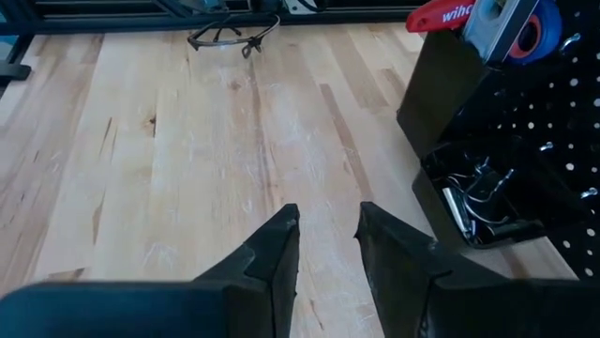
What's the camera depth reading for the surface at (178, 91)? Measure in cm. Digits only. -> 41
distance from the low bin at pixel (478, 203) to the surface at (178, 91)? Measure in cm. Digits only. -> 38
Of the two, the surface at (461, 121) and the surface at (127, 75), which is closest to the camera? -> surface at (461, 121)
